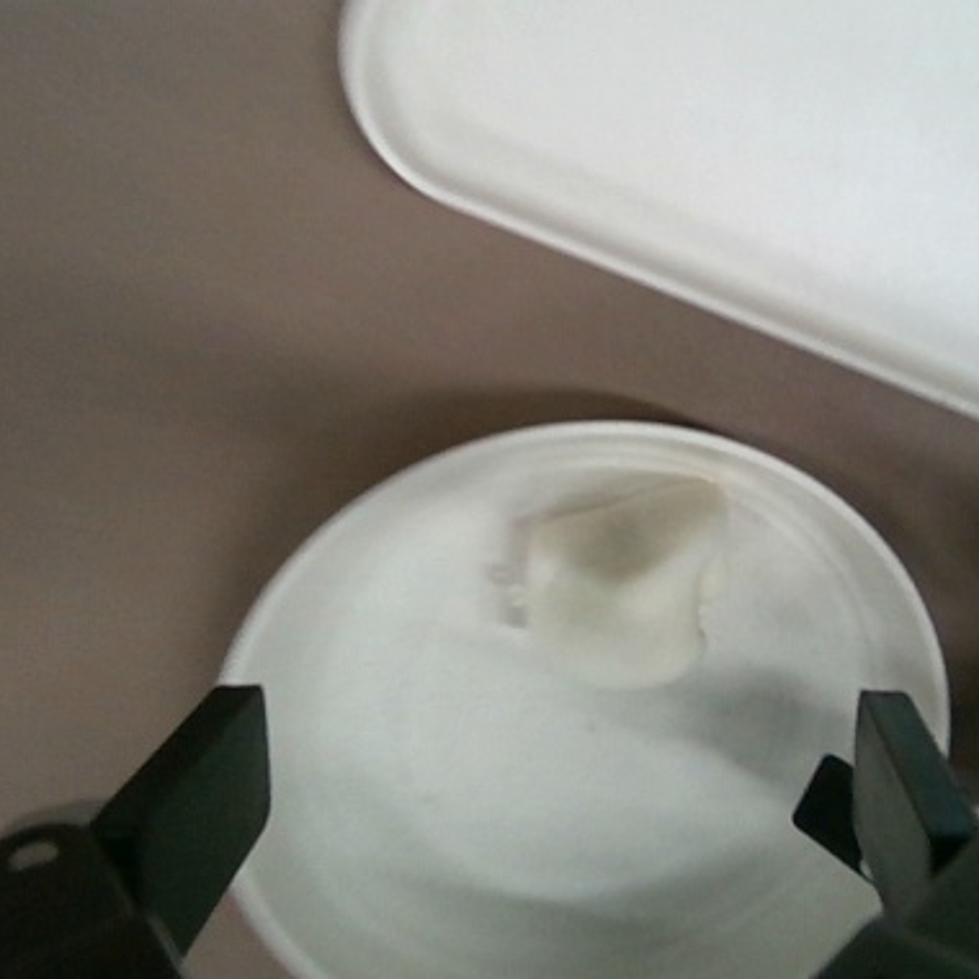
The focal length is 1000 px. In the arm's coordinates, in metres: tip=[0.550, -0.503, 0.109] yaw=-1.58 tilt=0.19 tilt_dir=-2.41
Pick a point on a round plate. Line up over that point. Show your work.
Round plate: pixel (408, 797)
Spot straight below the gripper: (535, 520)
Gap right in the image ≈ -0.039 m
Gap up in the image ≈ -0.084 m
Image right, in the arm's axes = (cos(yaw), sin(yaw)) = (cos(-1.58), sin(-1.58)) = (-0.009, -1.000)
Image up, in the arm's axes = (-sin(yaw), cos(yaw)) = (1.000, -0.009)
Move = gap right × image right + gap up × image up = -0.039 × (-0.009, -1.000) + (-0.084) × (1.000, -0.009) = (-0.084, 0.040) m
New position = tip + move = (0.550, -0.503) + (-0.084, 0.040) = (0.466, -0.463) m
Distance to move = √((-0.084)² + 0.040²) = 0.093 m
Lined up already (within 0.02 m)? 0.093 ≥ 0.02, so no
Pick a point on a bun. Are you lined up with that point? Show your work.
Bun: pixel (624, 578)
Spot straight below the gripper: (535, 520)
Gap right in the image ≈ 0.023 m
Gap up in the image ≈ -0.016 m
Image right, in the arm's axes = (cos(yaw), sin(yaw)) = (cos(-1.58), sin(-1.58)) = (-0.009, -1.000)
Image up, in the arm's axes = (-sin(yaw), cos(yaw)) = (1.000, -0.009)
Move = gap right × image right + gap up × image up = 0.023 × (-0.009, -1.000) + (-0.016) × (1.000, -0.009) = (-0.016, -0.023) m
New position = tip + move = (0.550, -0.503) + (-0.016, -0.023) = (0.534, -0.526) m
Distance to move = √((-0.016)² + (-0.023)²) = 0.028 m
Lined up (within 0.02 m)? 0.028 ≥ 0.02, so no
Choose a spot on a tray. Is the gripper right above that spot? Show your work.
Tray: pixel (823, 78)
Spot straight below the gripper: (535, 520)
Gap right in the image ≈ 0.075 m
Gap up in the image ≈ 0.112 m
Image right, in the arm's axes = (cos(yaw), sin(yaw)) = (cos(-1.58), sin(-1.58)) = (-0.009, -1.000)
Image up, in the arm's axes = (-sin(yaw), cos(yaw)) = (1.000, -0.009)
Move = gap right × image right + gap up × image up = 0.075 × (-0.009, -1.000) + 0.112 × (1.000, -0.009) = (0.111, -0.076) m
New position = tip + move = (0.550, -0.503) + (0.111, -0.076) = (0.661, -0.579) m
Distance to move = √(0.111² + (-0.076)²) = 0.135 m
Lined up (within 0.02 m)? 0.135 ≥ 0.02, so no
